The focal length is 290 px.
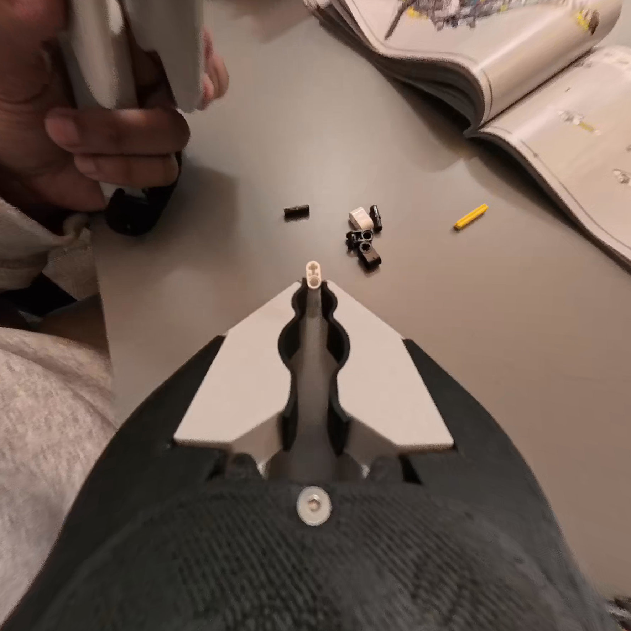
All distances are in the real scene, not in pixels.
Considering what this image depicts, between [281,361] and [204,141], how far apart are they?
7.37 inches

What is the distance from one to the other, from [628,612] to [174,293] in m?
0.225

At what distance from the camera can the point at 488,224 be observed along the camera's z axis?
17.4 cm

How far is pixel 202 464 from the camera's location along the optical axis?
0.061m

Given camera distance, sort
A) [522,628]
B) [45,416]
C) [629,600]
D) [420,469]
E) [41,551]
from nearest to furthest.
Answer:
1. [522,628]
2. [420,469]
3. [629,600]
4. [41,551]
5. [45,416]

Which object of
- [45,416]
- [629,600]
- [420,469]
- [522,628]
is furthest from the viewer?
[45,416]

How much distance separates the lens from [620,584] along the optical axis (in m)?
0.123

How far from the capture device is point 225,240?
0.175 metres

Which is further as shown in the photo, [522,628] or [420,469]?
[420,469]

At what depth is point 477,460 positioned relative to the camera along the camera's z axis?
0.062 m

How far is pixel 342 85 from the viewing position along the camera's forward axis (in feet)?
0.683

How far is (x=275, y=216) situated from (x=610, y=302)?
19.6 cm

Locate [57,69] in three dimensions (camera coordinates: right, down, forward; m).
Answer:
(-0.111, -0.106, 0.120)

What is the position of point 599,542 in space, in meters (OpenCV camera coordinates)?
(0.123, 0.098, 0.127)

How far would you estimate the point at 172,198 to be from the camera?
0.604ft

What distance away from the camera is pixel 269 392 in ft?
0.249

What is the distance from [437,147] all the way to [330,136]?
7.3cm

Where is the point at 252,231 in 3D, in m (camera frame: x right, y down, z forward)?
(-0.039, -0.052, 0.176)

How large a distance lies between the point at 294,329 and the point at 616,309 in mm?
180

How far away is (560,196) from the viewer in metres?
0.167

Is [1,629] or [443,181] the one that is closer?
[1,629]

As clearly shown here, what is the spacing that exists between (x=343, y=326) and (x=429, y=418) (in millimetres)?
41
